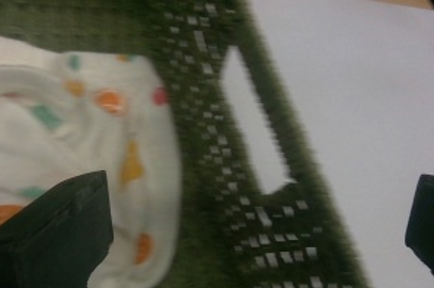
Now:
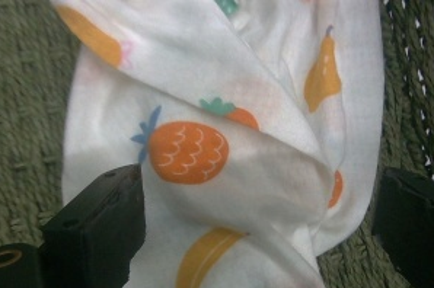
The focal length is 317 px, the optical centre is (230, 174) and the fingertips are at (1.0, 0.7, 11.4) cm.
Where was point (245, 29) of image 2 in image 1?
[67, 136]
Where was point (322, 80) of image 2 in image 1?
[127, 169]
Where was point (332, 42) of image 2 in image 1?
[135, 144]
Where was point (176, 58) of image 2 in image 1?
[2, 159]
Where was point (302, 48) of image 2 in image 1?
[115, 147]
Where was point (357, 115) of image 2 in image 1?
[159, 193]
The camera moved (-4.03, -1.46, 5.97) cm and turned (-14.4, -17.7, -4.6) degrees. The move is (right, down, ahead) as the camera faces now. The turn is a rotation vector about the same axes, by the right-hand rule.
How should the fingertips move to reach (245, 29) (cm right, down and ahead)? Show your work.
Same point in image 1: (67, 136)
Lens distortion: small
Without the rotation = (67, 136) rotated by (14.4, 17.7, 4.6) degrees = (177, 50)
Shift in x = 177 − 245 = -68 px
Pixels from centre = 177 − 230 = -53 px
Depth = (focal length × move right − pixels from centre × move ahead) ÷ shift = (317 × (-4.03) − (-53) × 5.97) ÷ (-68) = (-1277.51 − (-316.41)) ÷ (-68) = -961.1 ÷ (-68) = 14.1 cm
Right of the camera = (x − centre x) × depth ÷ focal length = (245 − 230) × 14.1 ÷ 317 = 0.7 cm
Down from the camera = (y − centre y) × depth ÷ focal length = (29 − 174) × 14.1 ÷ 317 = -6.4 cm
From the fingertips = (right, down, depth) − fingertips = (0.7, -6.4, 14.1) − (1.0, 0.7, 11.4) = (-0.3, -7.1, 2.7) cm
Between the fingers? no
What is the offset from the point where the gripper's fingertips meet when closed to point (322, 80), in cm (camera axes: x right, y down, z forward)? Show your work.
Same point in image 1: (127, 169)
Lens distortion: small
Without the rotation = (127, 169) rotated by (14.4, 17.7, 4.6) degrees = (231, 85)
Shift in x = 231 − 322 = -91 px
Pixels from centre = 231 − 230 = 1 px
Depth = (focal length × move right − pixels from centre × move ahead) ÷ shift = (317 × (-4.03) − 1 × 5.97) ÷ (-91) = (-1277.51 − 5.97) ÷ (-91) = -1283.48 ÷ (-91) = 14.1 cm
Right of the camera = (x − centre x) × depth ÷ focal length = (322 − 230) × 14.1 ÷ 317 = 4.1 cm
Down from the camera = (y − centre y) × depth ÷ focal length = (80 − 174) × 14.1 ÷ 317 = -4.2 cm
From the fingertips = (right, down, depth) − fingertips = (4.1, -4.2, 14.1) − (1.0, 0.7, 11.4) = (3.1, -4.9, 2.7) cm
Between the fingers? no
